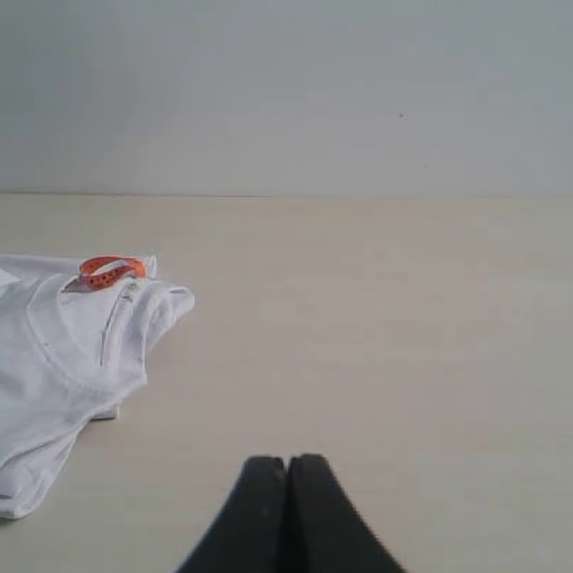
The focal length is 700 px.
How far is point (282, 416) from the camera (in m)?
0.419
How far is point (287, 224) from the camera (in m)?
0.643
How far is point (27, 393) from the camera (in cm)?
38.7
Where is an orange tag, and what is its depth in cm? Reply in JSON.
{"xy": [92, 273], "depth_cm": 46.9}
